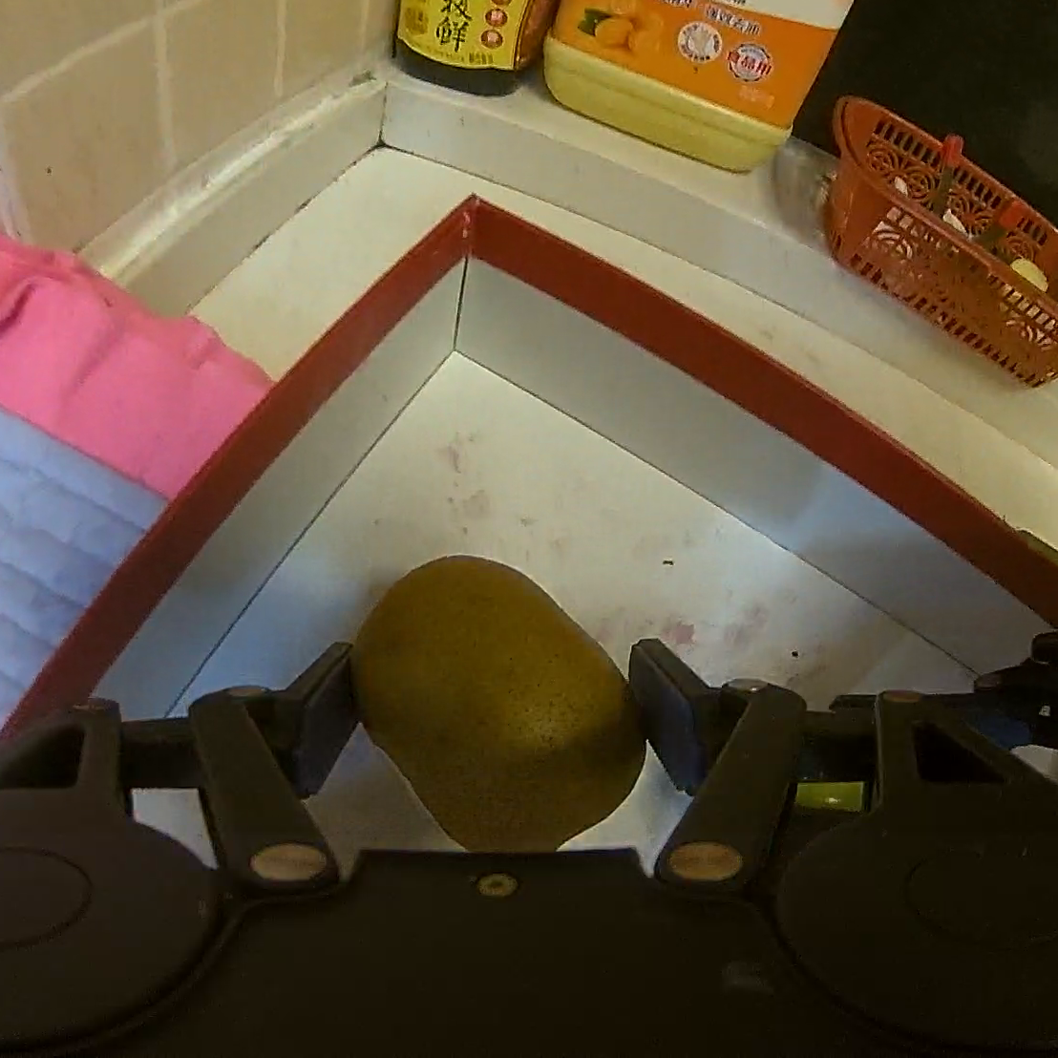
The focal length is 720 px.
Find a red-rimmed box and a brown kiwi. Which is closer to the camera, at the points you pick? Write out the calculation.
Red-rimmed box: at (684, 332), depth: about 17.6 cm
Brown kiwi: at (493, 699), depth: about 11.4 cm
Comparison: 11.4 < 17.6
Answer: brown kiwi
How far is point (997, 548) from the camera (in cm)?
16.5
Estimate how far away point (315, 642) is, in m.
0.182
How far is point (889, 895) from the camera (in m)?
0.049
